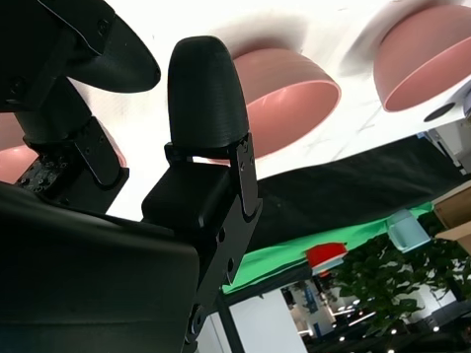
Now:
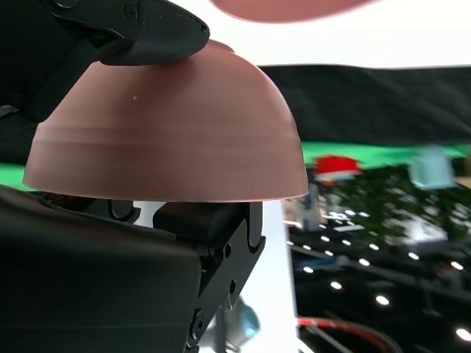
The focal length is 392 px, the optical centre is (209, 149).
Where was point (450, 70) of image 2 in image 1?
[386, 145]
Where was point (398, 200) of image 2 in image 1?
[397, 273]
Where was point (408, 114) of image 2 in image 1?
[368, 190]
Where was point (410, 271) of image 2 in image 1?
[440, 347]
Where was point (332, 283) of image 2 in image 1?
out of view
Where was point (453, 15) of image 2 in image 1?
[367, 109]
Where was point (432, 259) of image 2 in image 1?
[457, 326]
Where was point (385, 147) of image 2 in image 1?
[361, 224]
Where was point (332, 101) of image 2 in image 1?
[302, 197]
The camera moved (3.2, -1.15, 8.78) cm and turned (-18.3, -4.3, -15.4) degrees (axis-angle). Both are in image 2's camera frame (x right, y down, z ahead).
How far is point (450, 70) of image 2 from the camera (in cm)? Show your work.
Match in image 1: (386, 145)
Lens distortion: small
Without the rotation = (386, 145) rotated by (18.3, 4.3, 15.4) degrees = (442, 71)
Disparity in x = 442 - 450 = -8 px, too small to triangulate
Depth by eye ≈ 77.1 cm
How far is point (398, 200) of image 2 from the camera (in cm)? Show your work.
Match in image 1: (397, 273)
Lens distortion: small
Without the rotation = (397, 273) rotated by (18.3, 4.3, 15.4) degrees = (398, 194)
Disparity in y = 194 - 200 = -6 px, too small to triangulate
Depth by eye ≈ 279.2 cm
